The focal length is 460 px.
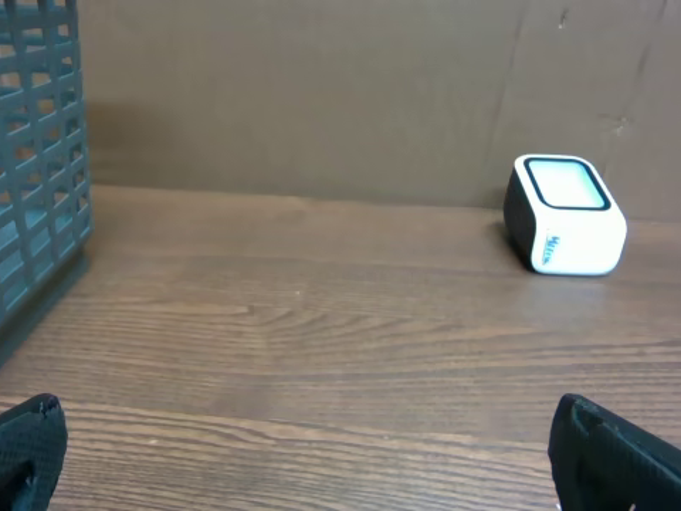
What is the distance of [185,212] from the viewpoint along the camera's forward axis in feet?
1.839

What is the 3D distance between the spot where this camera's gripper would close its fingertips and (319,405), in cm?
23.1

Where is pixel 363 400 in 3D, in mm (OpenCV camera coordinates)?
(15, 101, 321)

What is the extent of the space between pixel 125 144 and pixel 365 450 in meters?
0.517

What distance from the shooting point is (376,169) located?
60.9 cm

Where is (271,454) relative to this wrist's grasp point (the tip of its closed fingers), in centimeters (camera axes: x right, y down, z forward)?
(-3.3, 8.8, 18.3)

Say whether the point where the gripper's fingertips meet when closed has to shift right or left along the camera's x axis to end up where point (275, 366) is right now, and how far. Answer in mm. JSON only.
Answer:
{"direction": "left", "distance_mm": 40}

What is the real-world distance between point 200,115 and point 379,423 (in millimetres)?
450

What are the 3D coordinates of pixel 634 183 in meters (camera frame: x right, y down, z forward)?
(0.367, -0.090, 0.607)

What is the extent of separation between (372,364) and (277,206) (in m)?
0.296

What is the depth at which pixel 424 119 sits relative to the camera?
22.66 inches

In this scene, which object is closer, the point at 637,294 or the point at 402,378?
the point at 402,378

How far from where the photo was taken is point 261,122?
1.915 feet

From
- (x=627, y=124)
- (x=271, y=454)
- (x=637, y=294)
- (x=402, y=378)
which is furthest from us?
(x=627, y=124)

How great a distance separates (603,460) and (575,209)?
0.445 metres

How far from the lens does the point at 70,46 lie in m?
0.322

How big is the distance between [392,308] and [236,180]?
317 mm

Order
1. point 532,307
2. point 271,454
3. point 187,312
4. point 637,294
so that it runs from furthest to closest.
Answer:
point 637,294 → point 532,307 → point 187,312 → point 271,454

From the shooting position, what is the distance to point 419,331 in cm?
39.2

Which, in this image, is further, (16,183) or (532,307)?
(532,307)

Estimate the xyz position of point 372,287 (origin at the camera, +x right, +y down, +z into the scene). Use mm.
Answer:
(29, 31, 444)

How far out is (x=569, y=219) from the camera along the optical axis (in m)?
0.462

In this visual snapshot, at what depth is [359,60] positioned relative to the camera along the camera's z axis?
54.3cm

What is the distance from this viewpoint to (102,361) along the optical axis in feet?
1.085

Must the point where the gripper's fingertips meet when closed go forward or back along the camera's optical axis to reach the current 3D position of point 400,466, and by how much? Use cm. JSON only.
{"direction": "forward", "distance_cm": 18.5}

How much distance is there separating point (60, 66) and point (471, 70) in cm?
42.8

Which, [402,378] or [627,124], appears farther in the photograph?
[627,124]
